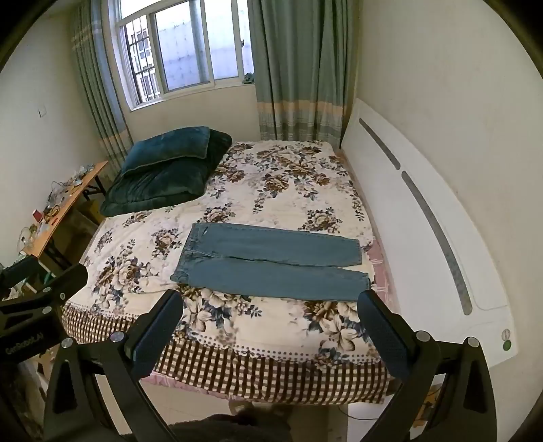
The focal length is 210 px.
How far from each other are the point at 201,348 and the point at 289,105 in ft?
5.998

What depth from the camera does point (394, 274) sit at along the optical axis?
2.718 feet

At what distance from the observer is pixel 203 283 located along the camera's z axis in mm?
863

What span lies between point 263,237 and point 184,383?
75.0 cm

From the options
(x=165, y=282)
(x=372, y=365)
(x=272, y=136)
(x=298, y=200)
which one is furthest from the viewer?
(x=272, y=136)

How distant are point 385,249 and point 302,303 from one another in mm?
520

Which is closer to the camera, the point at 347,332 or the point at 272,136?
the point at 347,332

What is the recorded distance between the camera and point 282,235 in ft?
3.334

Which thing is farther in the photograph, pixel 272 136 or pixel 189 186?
pixel 272 136

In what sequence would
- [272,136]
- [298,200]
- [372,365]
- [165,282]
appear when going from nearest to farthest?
[372,365] < [165,282] < [298,200] < [272,136]

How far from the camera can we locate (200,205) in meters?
1.207

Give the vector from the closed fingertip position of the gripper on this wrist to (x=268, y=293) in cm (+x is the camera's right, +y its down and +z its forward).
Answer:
(-0.7, 21.9, 69.1)

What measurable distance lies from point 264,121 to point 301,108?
1.163ft

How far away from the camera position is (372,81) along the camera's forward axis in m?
1.099

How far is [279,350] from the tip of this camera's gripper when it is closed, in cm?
66.6

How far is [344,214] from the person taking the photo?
3.618ft

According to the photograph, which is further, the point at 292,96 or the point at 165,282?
the point at 292,96

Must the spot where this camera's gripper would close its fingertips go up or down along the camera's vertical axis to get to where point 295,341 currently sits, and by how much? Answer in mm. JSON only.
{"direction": "down", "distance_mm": 369}

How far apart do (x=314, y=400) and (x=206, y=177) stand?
137.1 cm

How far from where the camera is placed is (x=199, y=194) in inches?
49.46

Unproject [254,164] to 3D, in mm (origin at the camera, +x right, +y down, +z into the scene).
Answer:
(-116, -481, 1470)

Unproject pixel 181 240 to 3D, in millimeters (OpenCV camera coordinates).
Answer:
(-467, 54, 1034)

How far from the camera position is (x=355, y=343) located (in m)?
0.652

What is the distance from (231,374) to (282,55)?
2.021m

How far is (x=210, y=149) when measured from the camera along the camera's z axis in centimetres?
141.2

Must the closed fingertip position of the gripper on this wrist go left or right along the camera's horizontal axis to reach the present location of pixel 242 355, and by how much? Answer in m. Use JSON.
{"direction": "left", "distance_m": 0.102}

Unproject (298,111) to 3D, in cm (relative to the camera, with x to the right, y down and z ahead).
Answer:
(25.2, -106.3, 164.7)
